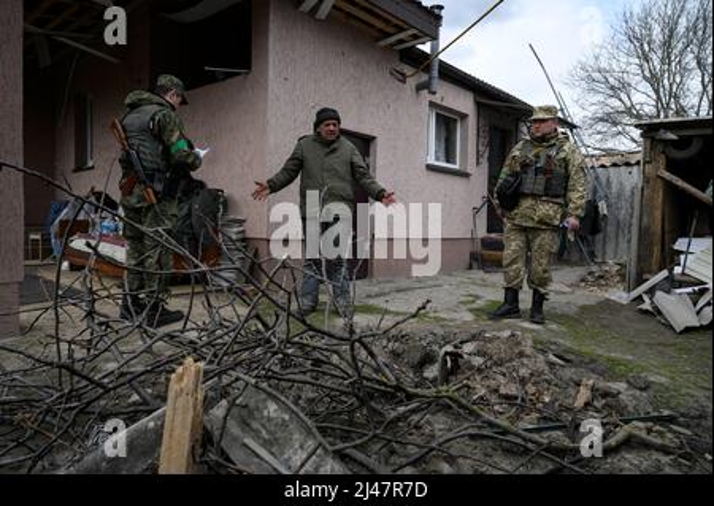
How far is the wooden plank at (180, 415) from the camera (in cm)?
165.4
